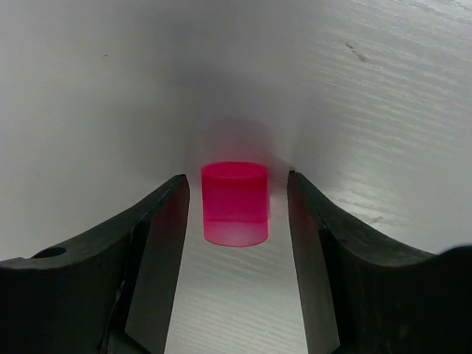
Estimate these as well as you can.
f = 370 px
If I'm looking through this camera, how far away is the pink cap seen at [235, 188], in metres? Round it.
0.14 metres
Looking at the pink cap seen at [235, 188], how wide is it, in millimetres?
26 millimetres
